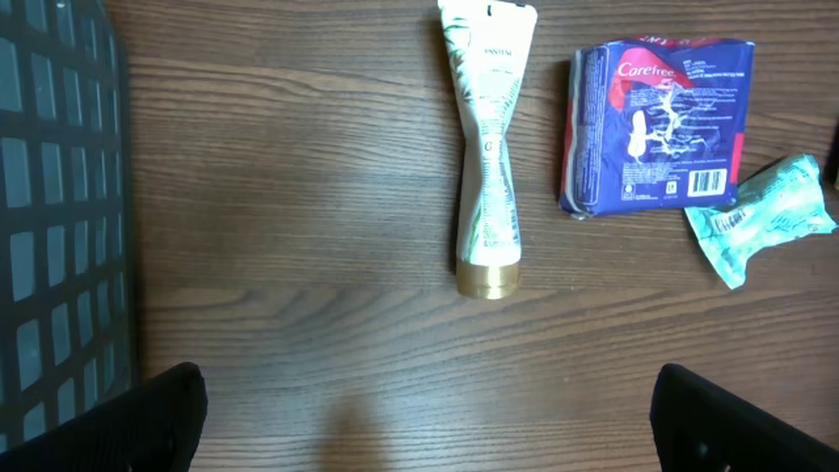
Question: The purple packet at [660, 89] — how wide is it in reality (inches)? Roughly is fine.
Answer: 5 in.

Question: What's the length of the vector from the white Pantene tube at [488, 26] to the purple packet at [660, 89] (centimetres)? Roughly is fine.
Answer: 13 cm.

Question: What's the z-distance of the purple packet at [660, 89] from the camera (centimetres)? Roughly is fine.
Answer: 29 cm.

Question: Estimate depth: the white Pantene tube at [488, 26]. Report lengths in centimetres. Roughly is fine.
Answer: 29 cm.

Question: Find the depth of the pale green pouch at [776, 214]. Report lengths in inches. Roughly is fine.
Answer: 14 in.

